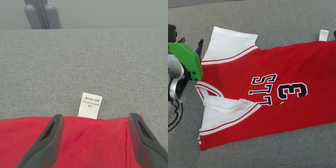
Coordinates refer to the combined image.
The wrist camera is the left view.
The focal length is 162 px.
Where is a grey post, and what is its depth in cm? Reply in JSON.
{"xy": [41, 11], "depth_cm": 53.9}
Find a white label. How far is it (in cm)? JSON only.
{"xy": [90, 105], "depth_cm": 21.3}
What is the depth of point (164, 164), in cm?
7.1
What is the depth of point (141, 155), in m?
0.085
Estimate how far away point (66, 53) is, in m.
0.274
